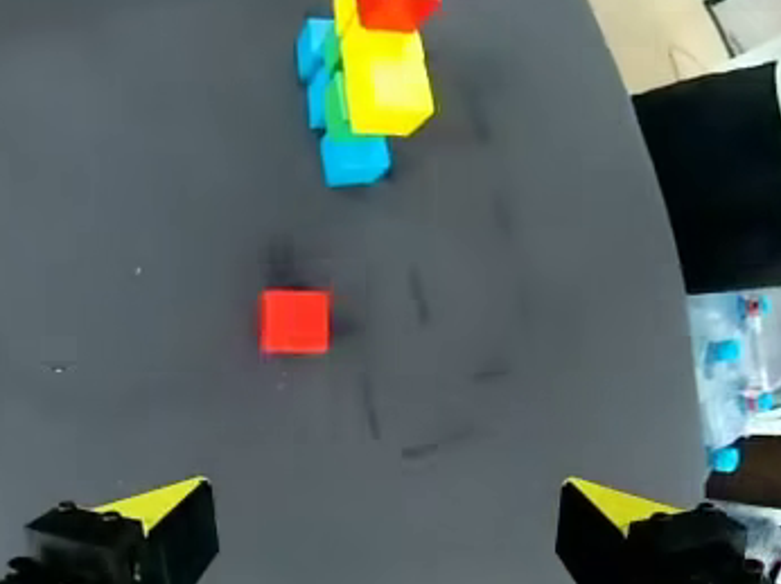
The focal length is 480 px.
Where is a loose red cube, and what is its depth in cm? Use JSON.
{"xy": [294, 321], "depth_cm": 23.0}
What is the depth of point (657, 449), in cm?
37.9
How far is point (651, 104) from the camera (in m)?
0.63
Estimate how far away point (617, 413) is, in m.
0.36
